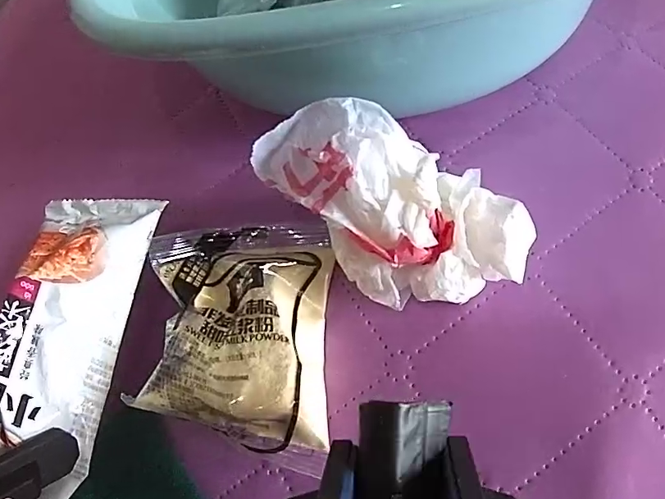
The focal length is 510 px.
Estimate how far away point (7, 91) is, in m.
0.269
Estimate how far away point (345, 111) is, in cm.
14.8
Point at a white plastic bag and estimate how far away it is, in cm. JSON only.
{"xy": [419, 231], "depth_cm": 15.0}
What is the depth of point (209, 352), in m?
0.166
